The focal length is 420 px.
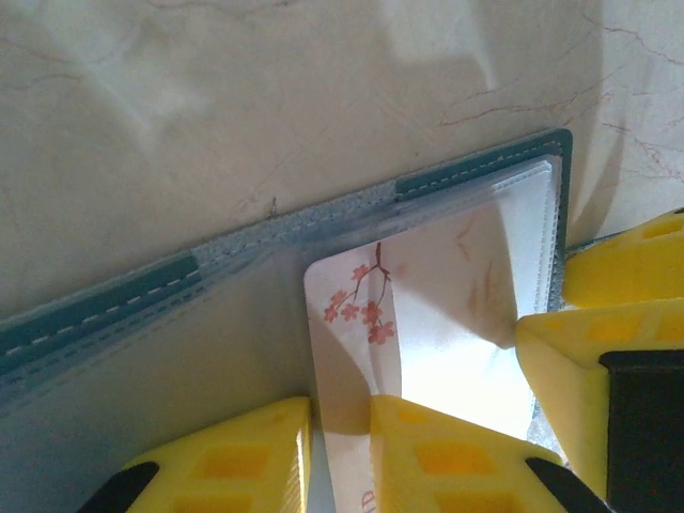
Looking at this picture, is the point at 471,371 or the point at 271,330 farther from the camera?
the point at 471,371

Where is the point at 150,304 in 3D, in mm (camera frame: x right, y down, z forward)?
(-30, 8, 68)

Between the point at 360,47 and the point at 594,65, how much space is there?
7.6 centimetres

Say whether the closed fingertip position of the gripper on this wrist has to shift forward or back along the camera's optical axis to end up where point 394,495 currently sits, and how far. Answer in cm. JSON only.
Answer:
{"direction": "back", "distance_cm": 3.3}

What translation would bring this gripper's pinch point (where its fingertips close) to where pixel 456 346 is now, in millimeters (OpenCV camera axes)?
(29, -13, 12)

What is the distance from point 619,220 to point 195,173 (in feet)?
0.48

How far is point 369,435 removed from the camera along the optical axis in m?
0.10

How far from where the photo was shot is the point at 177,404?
3.02 inches

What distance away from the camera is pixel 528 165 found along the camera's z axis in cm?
10.5

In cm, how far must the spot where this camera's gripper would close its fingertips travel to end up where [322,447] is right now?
0.8

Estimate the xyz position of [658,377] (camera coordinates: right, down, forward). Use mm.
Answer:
(54, 20, 70)

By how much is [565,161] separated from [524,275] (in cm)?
3.3

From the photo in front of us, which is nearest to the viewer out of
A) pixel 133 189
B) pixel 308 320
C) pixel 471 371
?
pixel 133 189

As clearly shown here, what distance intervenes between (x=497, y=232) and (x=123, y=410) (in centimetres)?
8.9

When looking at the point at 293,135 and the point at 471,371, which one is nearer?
the point at 293,135

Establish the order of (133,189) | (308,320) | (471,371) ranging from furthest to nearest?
(471,371) > (308,320) > (133,189)

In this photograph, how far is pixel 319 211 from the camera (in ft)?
0.26

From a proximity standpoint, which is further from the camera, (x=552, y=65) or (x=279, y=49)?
(x=552, y=65)

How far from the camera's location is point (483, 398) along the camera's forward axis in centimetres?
11.9

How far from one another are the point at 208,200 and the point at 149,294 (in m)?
0.02

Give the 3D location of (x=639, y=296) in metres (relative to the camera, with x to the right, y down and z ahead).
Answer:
(0.088, 0.011, 0.120)

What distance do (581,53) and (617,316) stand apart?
6.7 centimetres

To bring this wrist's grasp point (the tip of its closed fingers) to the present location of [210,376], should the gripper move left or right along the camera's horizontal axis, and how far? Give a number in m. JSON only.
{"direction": "left", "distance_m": 0.024}

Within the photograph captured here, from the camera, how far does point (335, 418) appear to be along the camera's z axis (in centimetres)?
9.2

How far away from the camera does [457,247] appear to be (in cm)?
9.6

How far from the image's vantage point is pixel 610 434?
3.14 inches

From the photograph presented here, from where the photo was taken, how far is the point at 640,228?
126 millimetres
